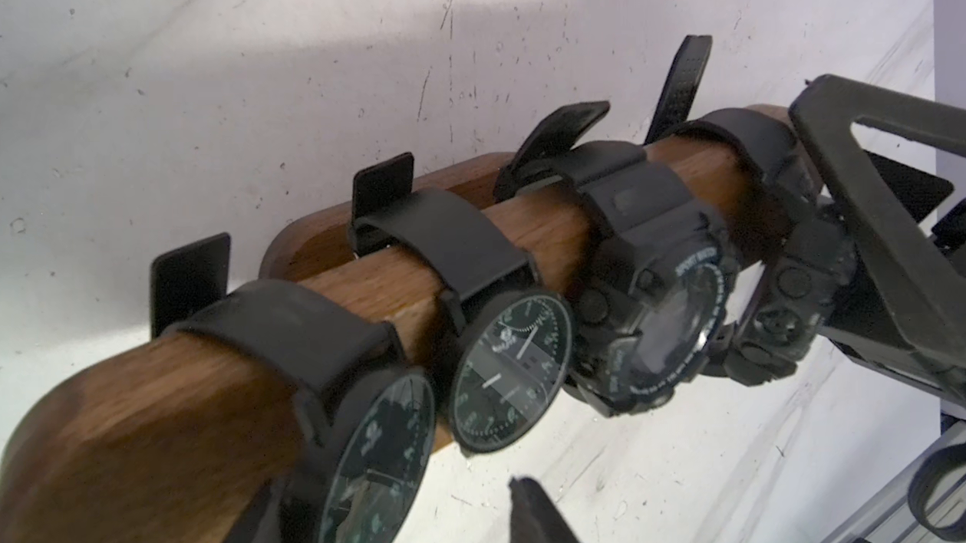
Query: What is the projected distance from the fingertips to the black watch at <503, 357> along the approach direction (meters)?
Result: Approximately 0.03m.
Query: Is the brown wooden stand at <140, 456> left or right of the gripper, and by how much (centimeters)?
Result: Left: 5cm.
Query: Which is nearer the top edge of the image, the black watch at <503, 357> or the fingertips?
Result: The black watch at <503, 357>.
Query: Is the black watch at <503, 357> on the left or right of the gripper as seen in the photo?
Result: Right.
